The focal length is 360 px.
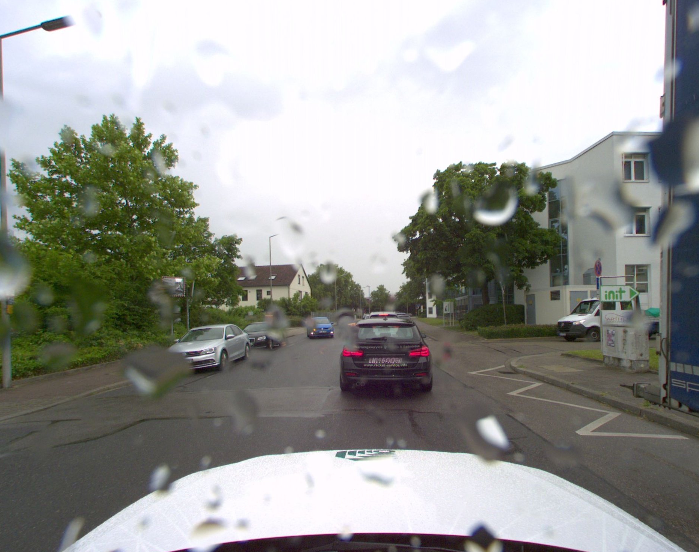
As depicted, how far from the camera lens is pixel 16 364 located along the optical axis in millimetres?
9386

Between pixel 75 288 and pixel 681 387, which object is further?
pixel 75 288

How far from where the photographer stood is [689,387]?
1.95 meters

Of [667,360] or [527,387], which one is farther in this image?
[527,387]

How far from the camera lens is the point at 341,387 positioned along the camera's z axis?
6391 millimetres

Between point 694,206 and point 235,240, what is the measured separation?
27.8m

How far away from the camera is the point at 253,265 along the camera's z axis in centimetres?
6568

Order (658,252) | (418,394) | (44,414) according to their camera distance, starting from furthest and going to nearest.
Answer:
(44,414) → (418,394) → (658,252)

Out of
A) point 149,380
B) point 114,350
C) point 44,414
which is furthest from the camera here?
point 114,350

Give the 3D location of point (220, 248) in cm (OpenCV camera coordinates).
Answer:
(-952, -194, 2757)

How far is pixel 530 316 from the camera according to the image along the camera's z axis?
1019 inches

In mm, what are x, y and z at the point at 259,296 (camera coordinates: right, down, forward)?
(-14682, 3564, 60437)

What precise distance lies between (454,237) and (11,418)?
2950 centimetres

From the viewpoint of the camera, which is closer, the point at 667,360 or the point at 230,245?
the point at 667,360

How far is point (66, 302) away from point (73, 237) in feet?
15.2

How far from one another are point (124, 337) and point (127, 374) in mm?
4701

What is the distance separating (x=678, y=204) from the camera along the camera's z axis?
2.15m

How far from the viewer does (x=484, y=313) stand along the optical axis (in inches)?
1037

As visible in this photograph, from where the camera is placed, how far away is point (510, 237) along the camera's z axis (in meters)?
25.3

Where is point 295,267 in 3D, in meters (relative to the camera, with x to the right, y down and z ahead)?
(-9.16, -1.15, 62.94)

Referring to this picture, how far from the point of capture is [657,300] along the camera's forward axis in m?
2.25

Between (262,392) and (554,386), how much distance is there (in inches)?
244

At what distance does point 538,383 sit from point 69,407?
9.73 m
